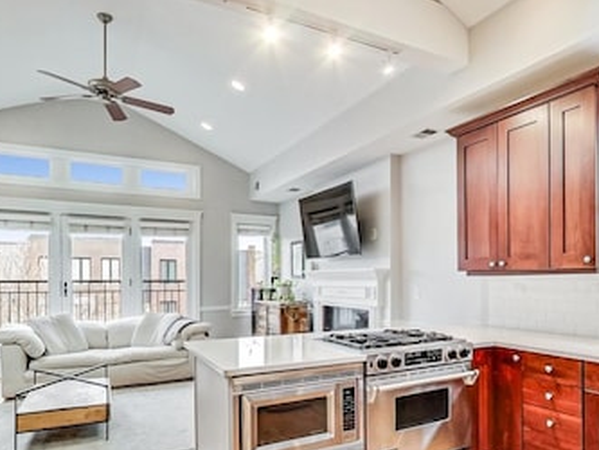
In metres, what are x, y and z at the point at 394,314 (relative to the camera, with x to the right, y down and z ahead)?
(1.04, 0.96, 5.11)

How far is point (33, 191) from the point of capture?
7308mm

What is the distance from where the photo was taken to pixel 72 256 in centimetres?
745

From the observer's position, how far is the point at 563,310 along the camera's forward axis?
3.18m

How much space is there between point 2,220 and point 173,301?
2463 millimetres

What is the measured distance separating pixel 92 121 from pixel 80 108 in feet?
0.72

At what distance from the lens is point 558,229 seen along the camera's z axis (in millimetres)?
2802

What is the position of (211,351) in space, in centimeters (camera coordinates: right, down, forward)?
(-47, 70, 272)

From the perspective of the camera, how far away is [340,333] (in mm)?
3264

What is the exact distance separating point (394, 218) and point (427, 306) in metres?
1.01

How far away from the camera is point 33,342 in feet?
18.5

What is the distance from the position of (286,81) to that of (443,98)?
2.06 m

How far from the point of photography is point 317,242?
653cm

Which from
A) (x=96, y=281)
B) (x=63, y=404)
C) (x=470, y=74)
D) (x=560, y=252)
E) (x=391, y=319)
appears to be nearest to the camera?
(x=560, y=252)

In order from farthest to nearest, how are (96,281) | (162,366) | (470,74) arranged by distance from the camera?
(96,281) > (162,366) > (470,74)

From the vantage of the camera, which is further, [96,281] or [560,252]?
[96,281]

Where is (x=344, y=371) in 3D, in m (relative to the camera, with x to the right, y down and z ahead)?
(0.24, 0.77, 2.48)

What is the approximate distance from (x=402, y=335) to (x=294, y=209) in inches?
207

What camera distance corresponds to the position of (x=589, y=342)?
2.70m

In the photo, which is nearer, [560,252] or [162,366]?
[560,252]

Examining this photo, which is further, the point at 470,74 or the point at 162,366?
the point at 162,366

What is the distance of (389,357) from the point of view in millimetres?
2597

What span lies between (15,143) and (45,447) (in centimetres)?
467
